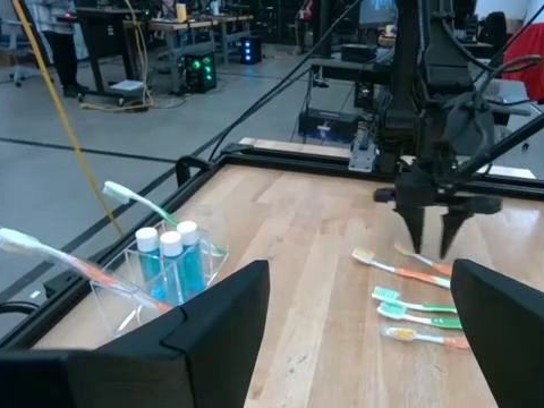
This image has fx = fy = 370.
Query: The green toothbrush at pixel (385, 295), relative to the gripper: left side or right side?
Result: The answer is right.
Query: gap between jaw tips and the green handle at pixel (447, 323) (centimetres)? Round it.
Result: I'd put it at 38 cm.
Query: Tell me the along-axis distance from the gripper's tips to the green toothbrush at pixel (385, 295). (in centimetres) Round it.
Result: Around 32 cm forward.
Query: In the gripper's camera frame: up or down to point at the green toothbrush at pixel (385, 295)?
Result: Down, as the camera sees it.
